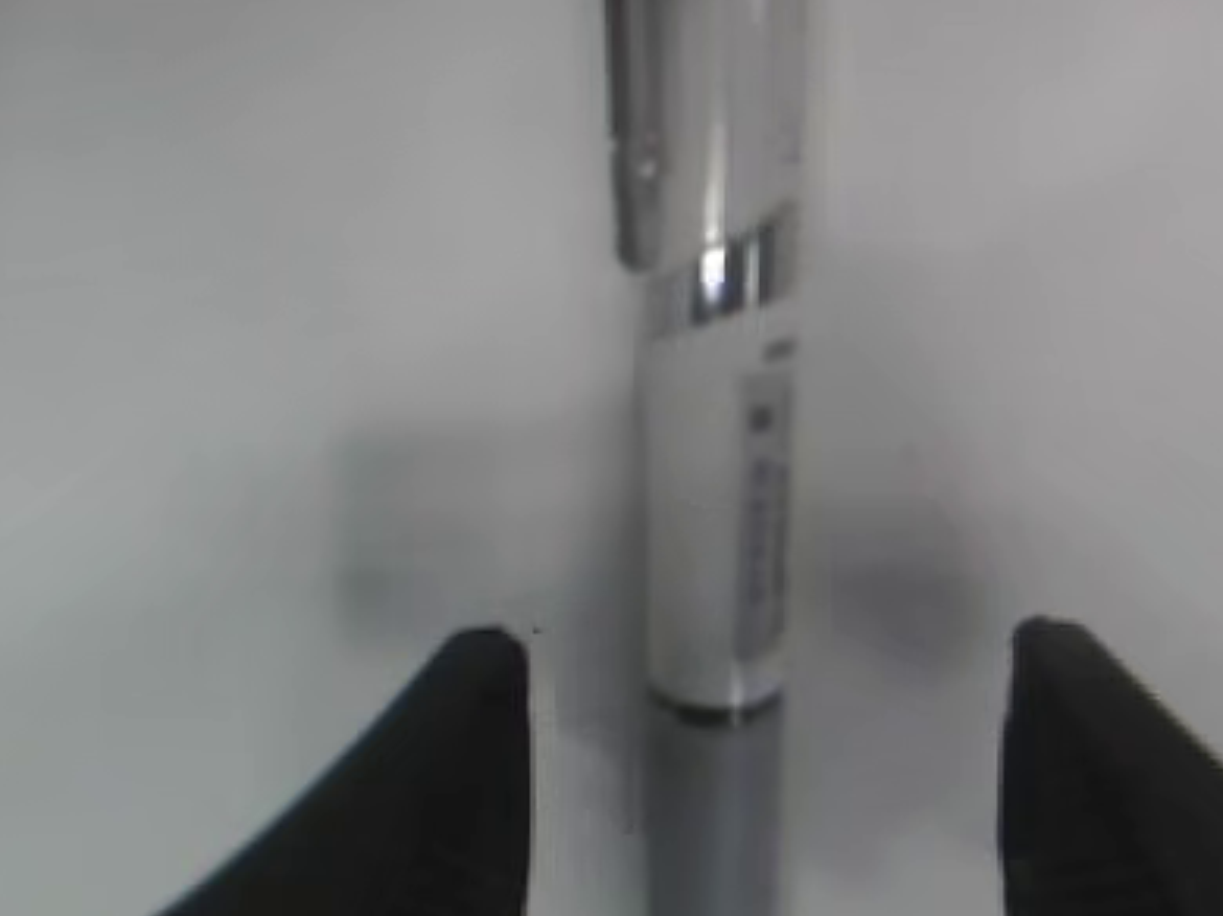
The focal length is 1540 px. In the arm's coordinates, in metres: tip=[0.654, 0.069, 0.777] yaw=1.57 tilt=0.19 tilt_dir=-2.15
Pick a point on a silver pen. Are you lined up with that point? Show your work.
Silver pen: at (707, 415)
Spot straight below the gripper: (777, 693)
Gap right in the picture ≈ -0.006 m
Gap up in the picture ≈ 0.024 m
Picture right, in the arm's axes = (cos(yaw), sin(yaw)) = (cos(1.57), sin(1.57)) = (0.001, 1.000)
Picture up, in the arm's axes = (-sin(yaw), cos(yaw)) = (-1.000, 0.001)
Move = gap right × picture right + gap up × picture up = -0.006 × (0.001, 1.000) + 0.024 × (-1.000, 0.001) = (-0.024, -0.006) m
New position = tip + move = (0.654, 0.069) + (-0.024, -0.006) = (0.630, 0.063) m
Distance to move = √((-0.024)² + (-0.006)²) = 0.025 m
Lined up (within 0.02 m)? 0.025 ≥ 0.02, so no
